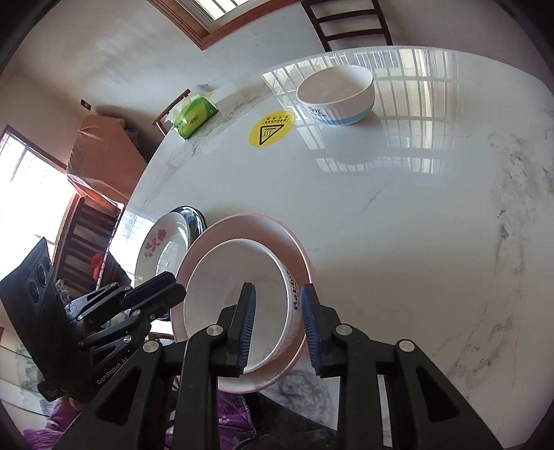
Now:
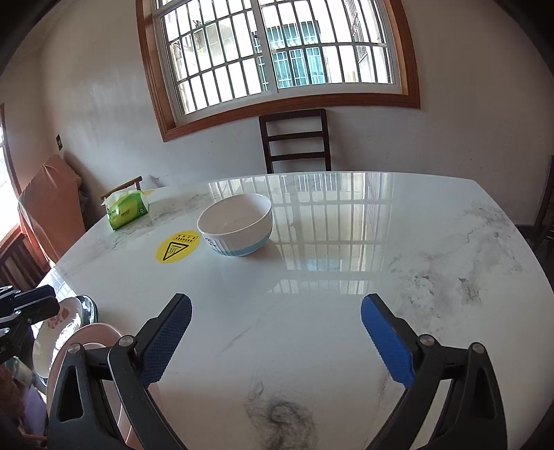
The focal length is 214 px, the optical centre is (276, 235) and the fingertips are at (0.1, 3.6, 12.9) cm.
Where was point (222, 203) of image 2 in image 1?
[316, 75]
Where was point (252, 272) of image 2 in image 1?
[362, 139]
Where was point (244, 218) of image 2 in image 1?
[341, 89]
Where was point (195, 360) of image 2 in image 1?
[335, 231]
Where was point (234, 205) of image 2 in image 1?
[330, 76]
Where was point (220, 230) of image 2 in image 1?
[326, 100]
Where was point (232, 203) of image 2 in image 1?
[327, 74]
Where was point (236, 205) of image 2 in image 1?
[332, 76]
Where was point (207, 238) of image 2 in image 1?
[315, 109]
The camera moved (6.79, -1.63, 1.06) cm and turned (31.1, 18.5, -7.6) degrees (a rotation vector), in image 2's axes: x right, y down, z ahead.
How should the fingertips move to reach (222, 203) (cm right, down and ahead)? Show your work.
Match in image 1: (316, 75)
Lens distortion: too large to triangulate
Depth ≈ 34.7 cm
Right of the camera ≈ -9.1 cm
Down from the camera ≈ -5.3 cm
Offset = (right, down, depth) - fingertips = (-9.1, -5.3, 34.7) - (0.1, 3.6, 12.9) = (-9.2, -8.9, 21.8) cm
Would closing now pinch that exact spot? no
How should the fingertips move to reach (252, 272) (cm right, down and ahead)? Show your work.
Match in image 1: (362, 139)
Lens distortion: too large to triangulate
Depth ≈ 28.5 cm
Right of the camera ≈ -3.2 cm
Down from the camera ≈ 5.1 cm
Offset = (right, down, depth) - fingertips = (-3.2, 5.1, 28.5) - (0.1, 3.6, 12.9) = (-3.3, 1.5, 15.6) cm
Would closing now pinch that exact spot? no
